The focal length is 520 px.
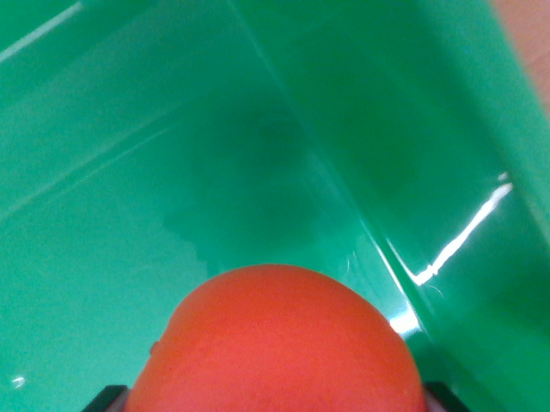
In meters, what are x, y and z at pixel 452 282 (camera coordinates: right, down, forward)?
(0.078, 0.032, 0.237)

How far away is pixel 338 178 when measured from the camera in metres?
0.230

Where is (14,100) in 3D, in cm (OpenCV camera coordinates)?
(-10.9, -4.6, 21.9)

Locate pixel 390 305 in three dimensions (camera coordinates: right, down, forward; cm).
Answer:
(5.1, 4.3, 24.0)

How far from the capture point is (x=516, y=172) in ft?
0.760

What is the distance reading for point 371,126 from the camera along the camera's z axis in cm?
22.5

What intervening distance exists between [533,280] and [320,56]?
138 mm

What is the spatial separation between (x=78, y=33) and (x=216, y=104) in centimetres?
6.2

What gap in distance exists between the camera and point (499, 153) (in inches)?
9.05

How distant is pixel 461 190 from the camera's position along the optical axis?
0.760 feet

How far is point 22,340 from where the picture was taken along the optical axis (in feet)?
0.771

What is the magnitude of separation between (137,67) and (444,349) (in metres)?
0.183

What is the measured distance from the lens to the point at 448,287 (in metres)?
0.238

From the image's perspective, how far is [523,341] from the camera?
240 mm

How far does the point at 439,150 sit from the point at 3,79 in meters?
0.185

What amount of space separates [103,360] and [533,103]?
0.220 m

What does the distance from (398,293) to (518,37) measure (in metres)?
0.121

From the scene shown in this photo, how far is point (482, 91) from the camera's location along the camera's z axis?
22.6 centimetres
